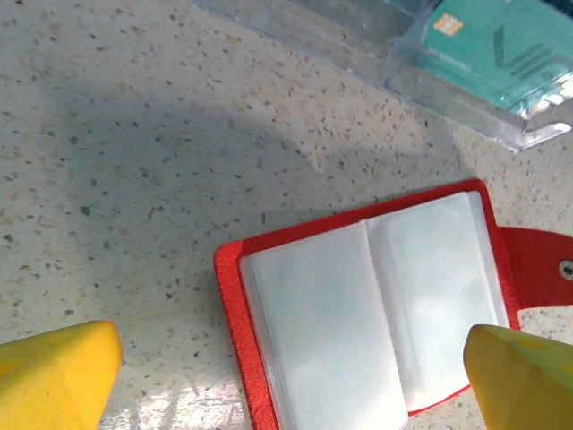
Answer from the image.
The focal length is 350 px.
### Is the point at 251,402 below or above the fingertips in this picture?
below

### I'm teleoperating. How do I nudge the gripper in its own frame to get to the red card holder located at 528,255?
right by 0.126 m, down by 0.030 m and forward by 0.088 m

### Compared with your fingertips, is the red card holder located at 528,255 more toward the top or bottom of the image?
top

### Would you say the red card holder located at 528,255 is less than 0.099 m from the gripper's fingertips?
nope

